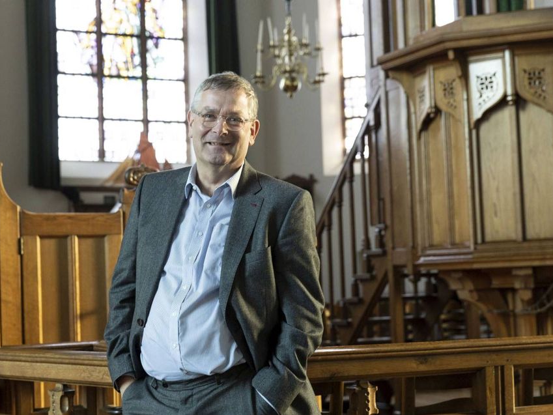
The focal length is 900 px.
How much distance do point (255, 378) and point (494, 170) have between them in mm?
3729

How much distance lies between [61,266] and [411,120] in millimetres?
2834

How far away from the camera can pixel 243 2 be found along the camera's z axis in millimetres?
13696

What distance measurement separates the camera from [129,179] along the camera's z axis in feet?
16.5

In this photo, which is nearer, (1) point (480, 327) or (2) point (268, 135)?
(1) point (480, 327)

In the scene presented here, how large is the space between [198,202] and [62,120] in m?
11.1

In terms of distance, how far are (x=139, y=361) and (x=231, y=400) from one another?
281mm

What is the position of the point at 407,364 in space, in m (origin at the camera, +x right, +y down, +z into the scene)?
(0.41, 0.49, 2.83)

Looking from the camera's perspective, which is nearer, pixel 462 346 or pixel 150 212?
pixel 150 212

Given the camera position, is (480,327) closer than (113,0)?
Yes

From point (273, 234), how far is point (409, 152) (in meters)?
4.19

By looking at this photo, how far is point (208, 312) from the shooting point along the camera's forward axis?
7.10 ft

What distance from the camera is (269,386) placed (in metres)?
2.14

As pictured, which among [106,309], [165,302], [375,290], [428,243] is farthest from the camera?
[375,290]

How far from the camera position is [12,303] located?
183 inches

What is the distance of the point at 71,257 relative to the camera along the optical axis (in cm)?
487

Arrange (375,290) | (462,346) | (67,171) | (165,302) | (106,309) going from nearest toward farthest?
(165,302)
(462,346)
(106,309)
(375,290)
(67,171)

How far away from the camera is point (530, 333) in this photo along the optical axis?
18.8 feet

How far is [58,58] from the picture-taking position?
12935mm

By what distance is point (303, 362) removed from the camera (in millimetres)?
2213

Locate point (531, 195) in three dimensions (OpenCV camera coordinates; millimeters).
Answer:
(1513, -70, 5397)

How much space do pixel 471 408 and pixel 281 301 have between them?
111 cm

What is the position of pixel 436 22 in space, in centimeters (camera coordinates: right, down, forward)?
(117, -135, 660)
